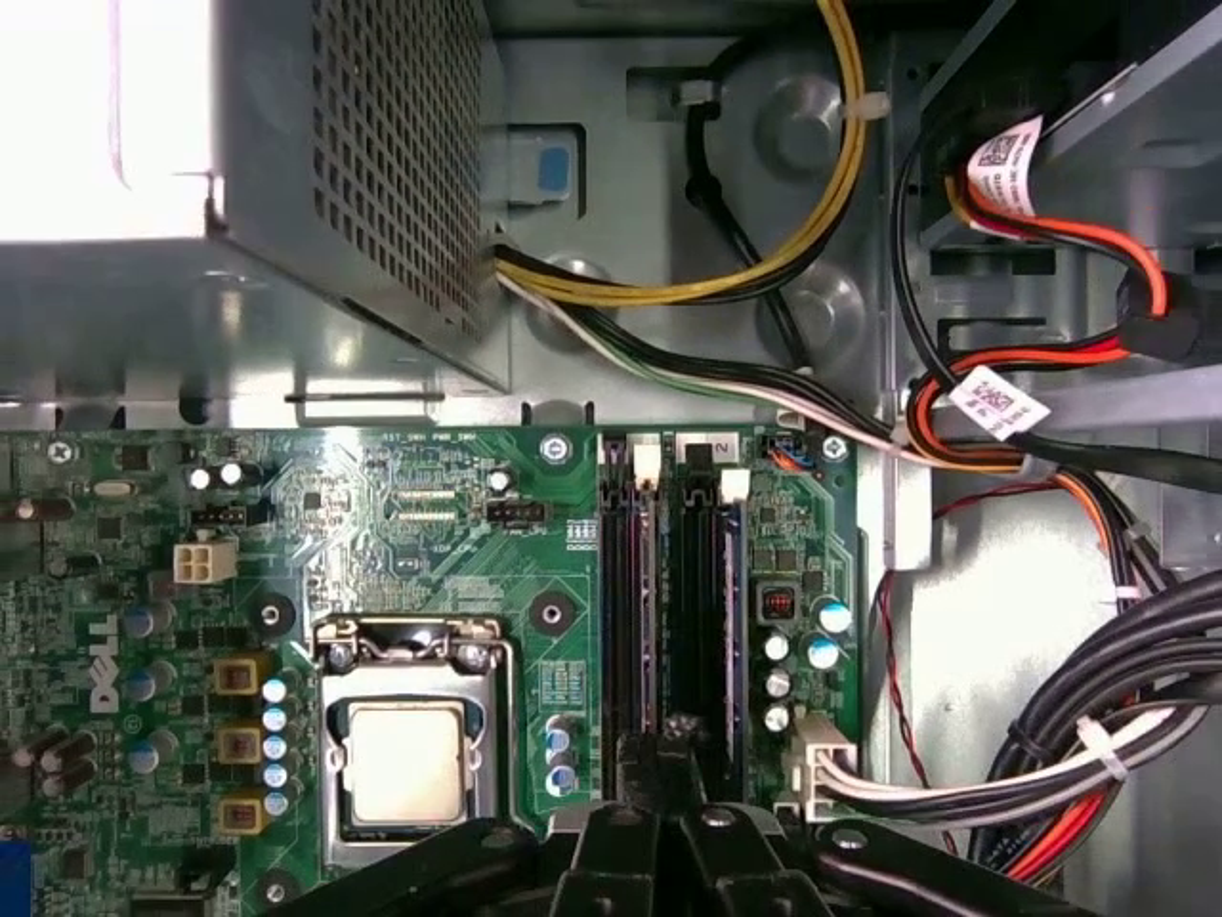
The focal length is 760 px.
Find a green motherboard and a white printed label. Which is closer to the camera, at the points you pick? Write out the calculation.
Green motherboard: pixel (298, 650), depth ~ 20.0 cm
White printed label: pixel (999, 405), depth ~ 12.6 cm
Depths: 12.6 < 20.0
Closer to the camera: white printed label
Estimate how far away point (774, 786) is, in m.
0.188
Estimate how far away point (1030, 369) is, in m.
0.150
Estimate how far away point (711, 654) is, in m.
0.183
